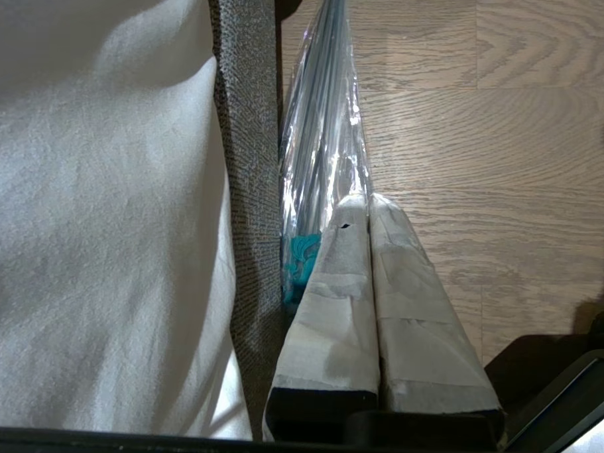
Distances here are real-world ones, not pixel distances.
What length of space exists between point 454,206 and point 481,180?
0.050m

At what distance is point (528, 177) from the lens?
561mm

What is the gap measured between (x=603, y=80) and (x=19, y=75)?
659 millimetres

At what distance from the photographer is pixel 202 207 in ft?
0.704

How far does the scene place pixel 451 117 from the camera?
22.55 inches

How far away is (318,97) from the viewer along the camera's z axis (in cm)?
56.6

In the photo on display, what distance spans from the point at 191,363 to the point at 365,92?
0.482m

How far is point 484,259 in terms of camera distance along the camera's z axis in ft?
1.865

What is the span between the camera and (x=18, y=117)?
4.45 inches

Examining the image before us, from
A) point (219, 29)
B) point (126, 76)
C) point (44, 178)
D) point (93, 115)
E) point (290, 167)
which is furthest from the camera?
point (290, 167)

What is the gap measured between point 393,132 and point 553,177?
0.727 ft

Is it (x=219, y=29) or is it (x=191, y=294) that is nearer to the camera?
(x=191, y=294)

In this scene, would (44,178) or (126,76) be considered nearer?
(44,178)

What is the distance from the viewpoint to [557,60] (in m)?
0.556

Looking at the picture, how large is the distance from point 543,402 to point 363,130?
38.1cm

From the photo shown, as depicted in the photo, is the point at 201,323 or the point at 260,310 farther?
the point at 260,310

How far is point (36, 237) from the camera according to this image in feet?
0.366

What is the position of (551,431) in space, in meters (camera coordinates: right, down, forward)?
(0.209, 0.172, 0.346)

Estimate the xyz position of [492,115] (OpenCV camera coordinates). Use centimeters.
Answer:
(25.6, -14.9, 56.6)

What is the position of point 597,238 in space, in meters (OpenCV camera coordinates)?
(0.393, 0.016, 0.551)

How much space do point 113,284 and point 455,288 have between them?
512 millimetres

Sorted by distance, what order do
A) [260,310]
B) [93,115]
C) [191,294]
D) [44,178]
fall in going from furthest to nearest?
1. [260,310]
2. [191,294]
3. [93,115]
4. [44,178]

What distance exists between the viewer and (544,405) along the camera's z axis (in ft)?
1.245
